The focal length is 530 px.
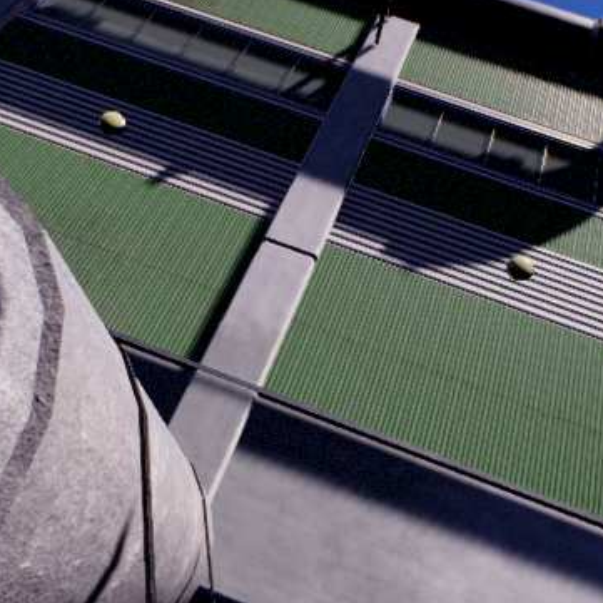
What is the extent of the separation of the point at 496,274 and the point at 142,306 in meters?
6.06

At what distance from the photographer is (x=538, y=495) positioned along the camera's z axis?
7.41 m

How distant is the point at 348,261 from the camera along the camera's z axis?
30.4 ft

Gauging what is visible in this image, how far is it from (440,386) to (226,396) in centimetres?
329

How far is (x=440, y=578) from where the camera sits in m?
7.11

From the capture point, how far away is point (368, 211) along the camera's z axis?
9.80 meters

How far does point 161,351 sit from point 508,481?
210 inches

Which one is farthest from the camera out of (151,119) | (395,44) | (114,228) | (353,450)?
(395,44)

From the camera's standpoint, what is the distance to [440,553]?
23.8 feet

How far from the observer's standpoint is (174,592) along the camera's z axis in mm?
4656

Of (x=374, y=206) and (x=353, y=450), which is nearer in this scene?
(x=353, y=450)

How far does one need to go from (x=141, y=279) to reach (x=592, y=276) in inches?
312

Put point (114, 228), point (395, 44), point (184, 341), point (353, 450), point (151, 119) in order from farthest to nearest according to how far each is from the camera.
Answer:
1. point (395, 44)
2. point (151, 119)
3. point (114, 228)
4. point (184, 341)
5. point (353, 450)

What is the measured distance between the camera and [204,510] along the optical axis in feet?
17.6

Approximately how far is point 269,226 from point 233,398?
3092 millimetres

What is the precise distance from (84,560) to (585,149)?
1201 centimetres

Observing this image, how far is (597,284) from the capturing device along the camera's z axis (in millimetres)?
9378

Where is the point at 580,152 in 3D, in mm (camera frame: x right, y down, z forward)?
(5977, -3184, 11016)

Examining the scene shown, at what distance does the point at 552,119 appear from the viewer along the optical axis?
443 inches

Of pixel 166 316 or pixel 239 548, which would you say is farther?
pixel 166 316

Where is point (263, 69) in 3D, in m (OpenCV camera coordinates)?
(-0.81, -5.05, 11.52)

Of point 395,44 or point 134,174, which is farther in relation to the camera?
point 395,44

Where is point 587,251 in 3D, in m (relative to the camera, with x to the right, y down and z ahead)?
(5.36, -0.94, 9.70)
